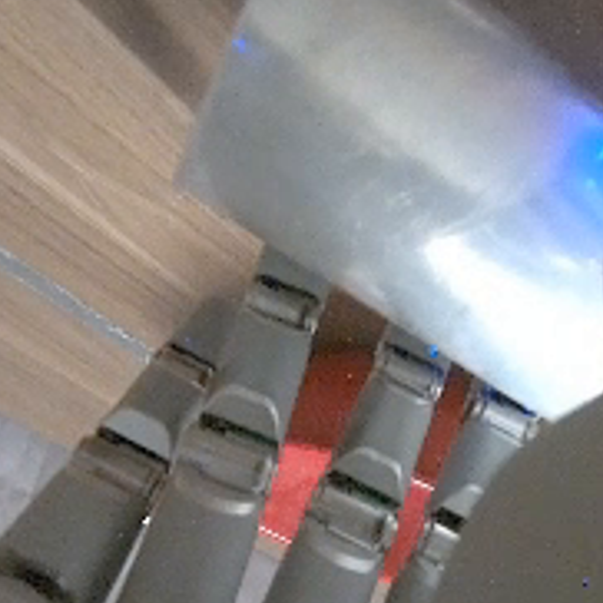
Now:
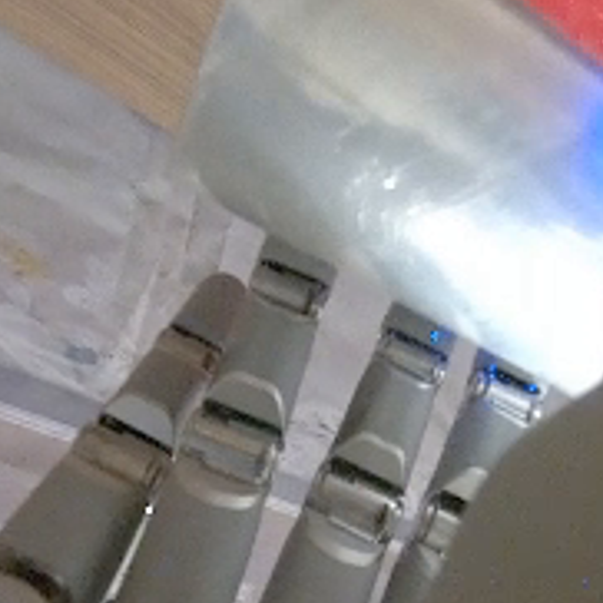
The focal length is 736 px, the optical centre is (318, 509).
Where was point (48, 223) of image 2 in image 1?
out of view
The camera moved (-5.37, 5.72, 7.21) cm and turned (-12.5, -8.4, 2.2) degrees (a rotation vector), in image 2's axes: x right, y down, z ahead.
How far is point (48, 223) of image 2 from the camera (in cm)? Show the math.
Same point in image 1: out of view, so can't triangulate
Depth: about 46.4 cm
